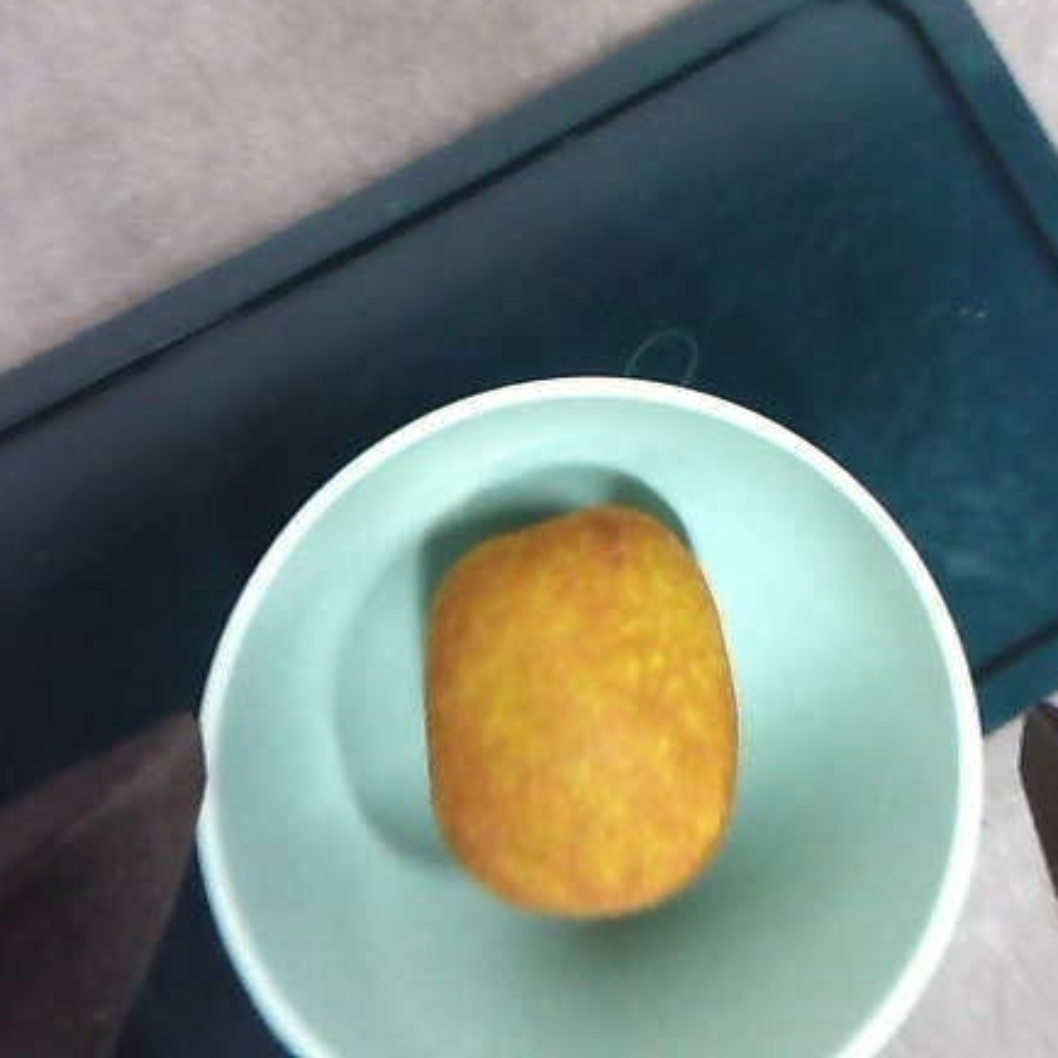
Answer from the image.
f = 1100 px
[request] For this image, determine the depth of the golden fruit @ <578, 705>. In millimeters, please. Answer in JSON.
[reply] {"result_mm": 188}
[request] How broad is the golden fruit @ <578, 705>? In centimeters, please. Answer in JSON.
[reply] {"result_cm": 5.6}
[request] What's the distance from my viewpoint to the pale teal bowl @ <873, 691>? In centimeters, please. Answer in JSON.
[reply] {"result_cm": 19.5}
